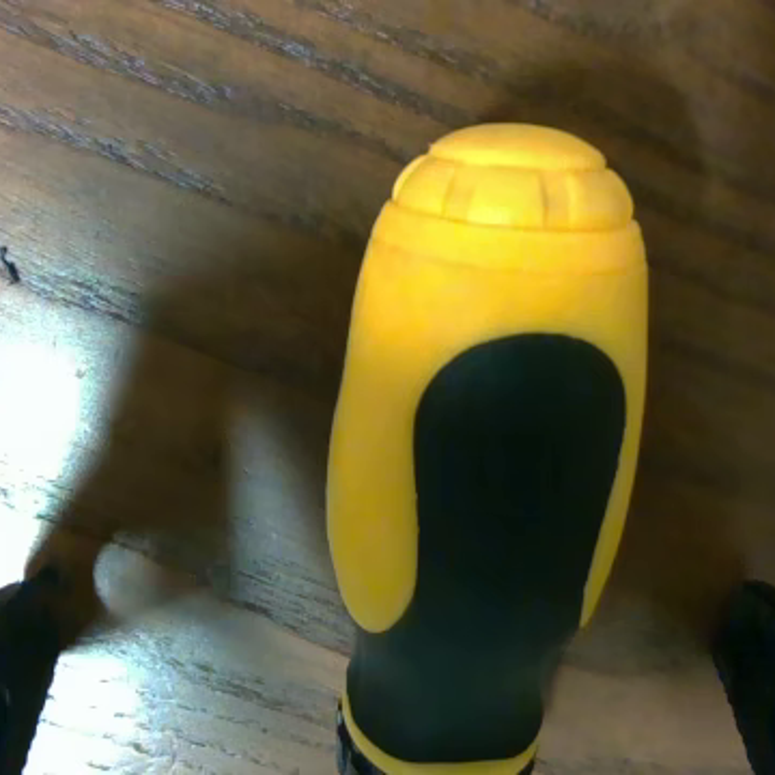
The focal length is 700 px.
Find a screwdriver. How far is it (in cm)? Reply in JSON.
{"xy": [483, 451], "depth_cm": 6.1}
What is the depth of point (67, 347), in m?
0.09
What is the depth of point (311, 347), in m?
0.09
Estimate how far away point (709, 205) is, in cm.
8.0
